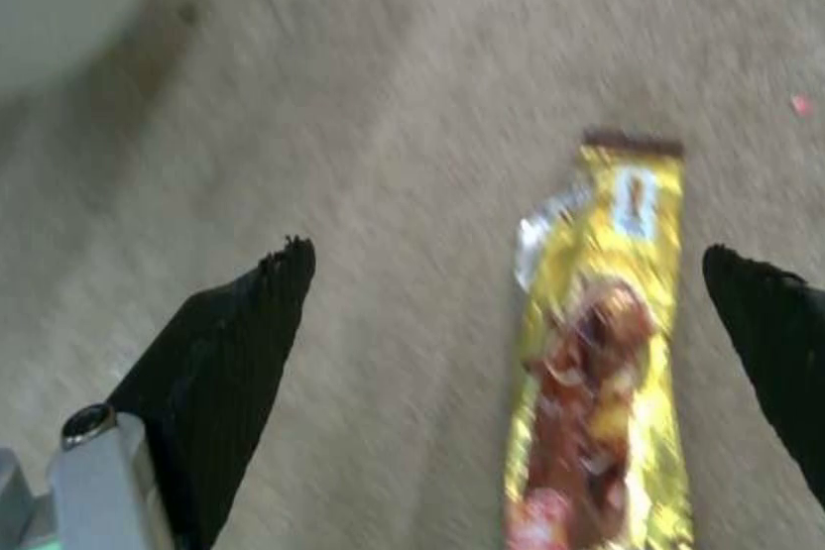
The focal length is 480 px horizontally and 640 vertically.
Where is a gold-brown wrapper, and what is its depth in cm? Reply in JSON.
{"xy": [596, 477], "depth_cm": 19.6}
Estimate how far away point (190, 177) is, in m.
0.29
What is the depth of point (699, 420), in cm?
21.3
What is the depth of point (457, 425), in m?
0.23
